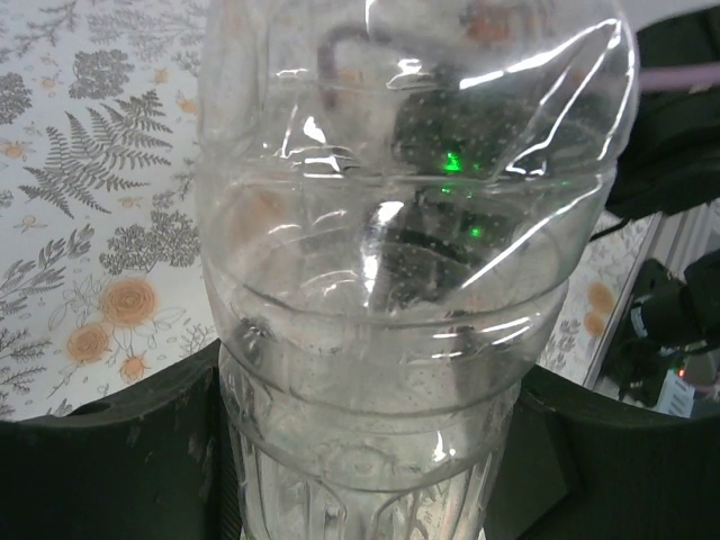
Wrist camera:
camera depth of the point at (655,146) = 19.6cm
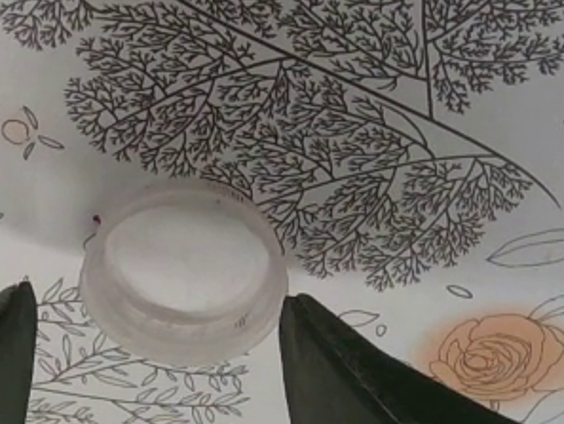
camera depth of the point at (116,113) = 14.1cm
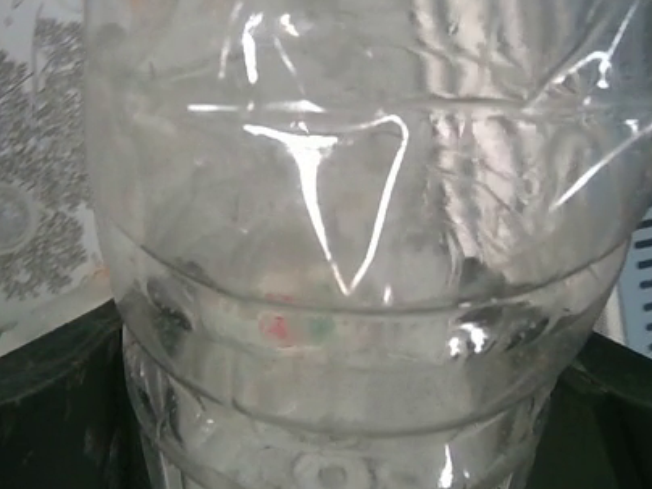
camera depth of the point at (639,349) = 34.9cm
